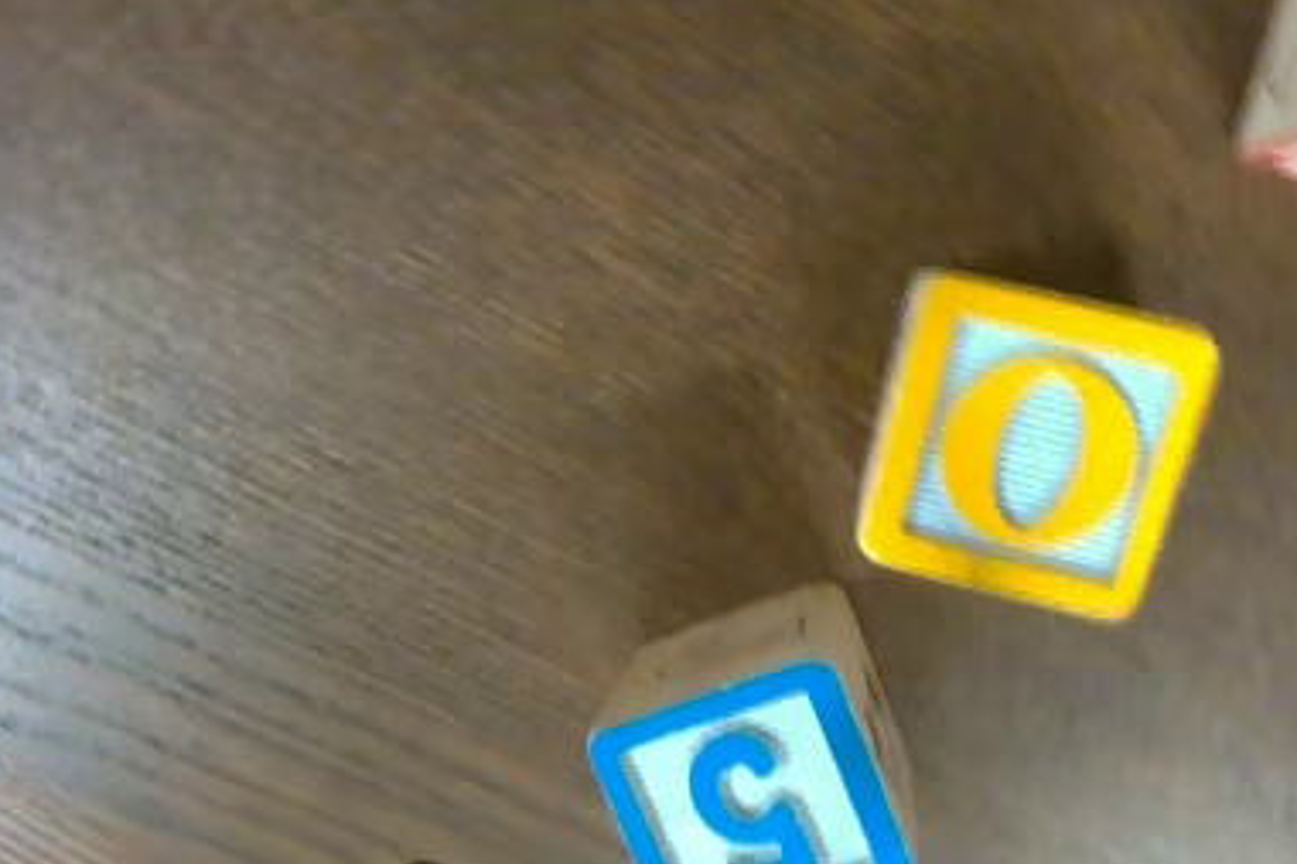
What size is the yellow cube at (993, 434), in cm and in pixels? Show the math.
Physical size ≈ 3.1 cm
Edge pixels: (884, 407), (1178, 481)
Size in the image = √((1178 - 884)² + (481 - 407)²) = 303 px
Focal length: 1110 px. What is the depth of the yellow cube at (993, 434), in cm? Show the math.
Depth = focal length · physical size / size in the image = 1110 · 3.1 / 303 = 11.4 cm
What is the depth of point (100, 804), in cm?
16.7
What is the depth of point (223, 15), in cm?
14.1
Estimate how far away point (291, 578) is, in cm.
15.6
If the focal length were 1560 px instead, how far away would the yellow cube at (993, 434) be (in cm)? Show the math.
Depth = focal length · physical size / size in the image = 1560 · 3.1 / 303 = 16.0 cm
